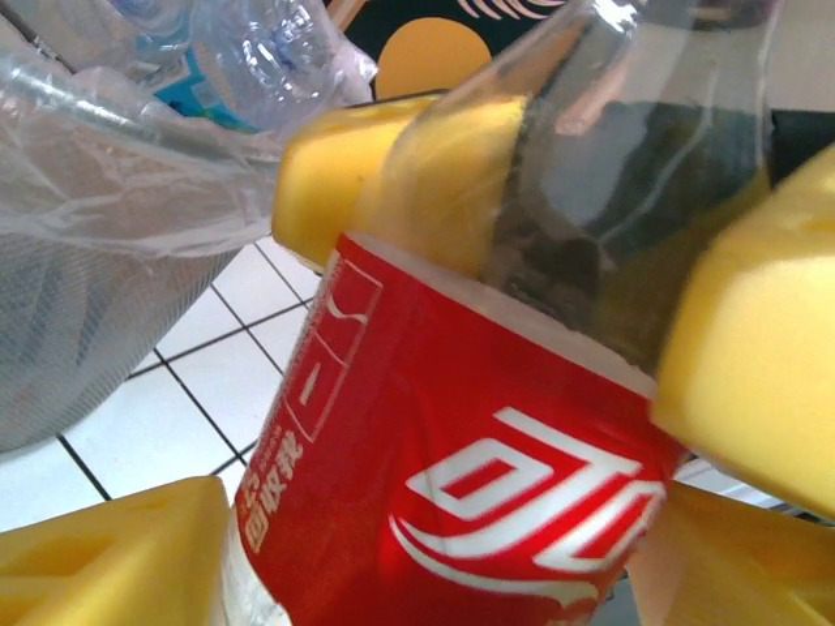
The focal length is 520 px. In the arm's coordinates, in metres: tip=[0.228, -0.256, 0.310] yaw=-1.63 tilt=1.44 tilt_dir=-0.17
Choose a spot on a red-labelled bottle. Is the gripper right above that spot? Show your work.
Red-labelled bottle: at (392, 431)
Going straight down, the gripper lands: below the image
Gap right in the image ≈ -0.026 m
Gap up in the image ≈ -0.015 m, after correcting for the viewing angle (in raw pixels, the point is above the landing spot)
Image right, in the arm's axes = (cos(yaw), sin(yaw)) = (cos(-1.63), sin(-1.63)) = (-0.059, -0.998)
Image up, in the arm's axes = (-sin(yaw), cos(yaw)) = (0.998, -0.059)
Move = gap right * image right + gap up * image up = -0.026 * (-0.059, -0.998) + (-0.015) * (0.998, -0.059) = (-0.013, 0.027) m
Target = tip + move = (0.228, -0.256) + (-0.013, 0.027) = (0.215, -0.229) m
Distance to move = sqrt((-0.013)^2 + 0.027^2) = 0.030 m
Lined up (within 0.02 m)? 0.030 >= 0.02, so no
